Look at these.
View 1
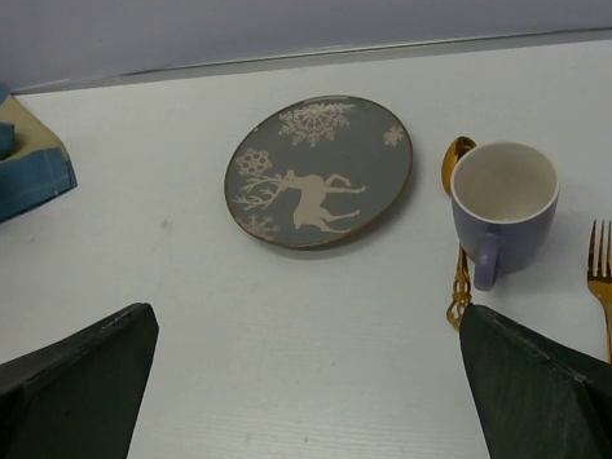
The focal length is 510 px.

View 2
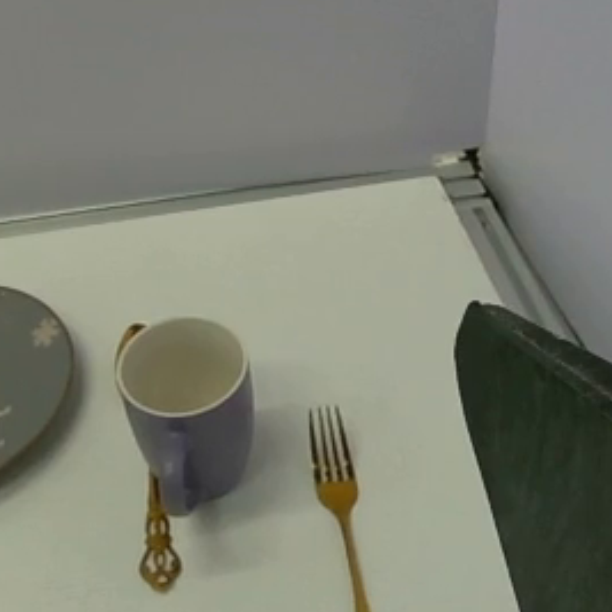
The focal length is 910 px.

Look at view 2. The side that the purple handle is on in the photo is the left.
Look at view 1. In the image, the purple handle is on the right.
